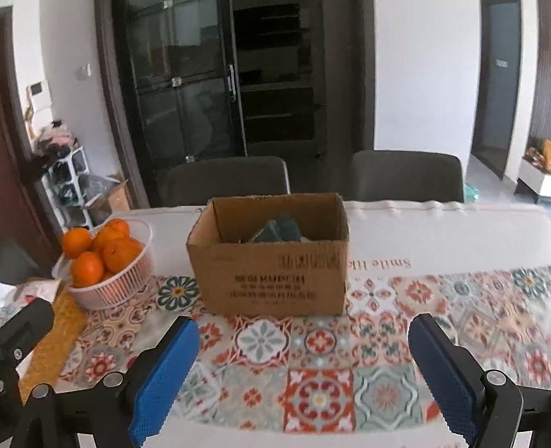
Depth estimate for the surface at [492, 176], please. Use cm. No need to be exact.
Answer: 254 cm
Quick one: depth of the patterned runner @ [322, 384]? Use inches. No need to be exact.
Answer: 14 in
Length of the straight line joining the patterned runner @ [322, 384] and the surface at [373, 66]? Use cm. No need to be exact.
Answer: 143 cm
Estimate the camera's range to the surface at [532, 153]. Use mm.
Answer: 1842 mm
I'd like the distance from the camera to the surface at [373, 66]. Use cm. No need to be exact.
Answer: 126 cm
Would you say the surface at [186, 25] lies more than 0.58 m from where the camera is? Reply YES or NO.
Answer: YES
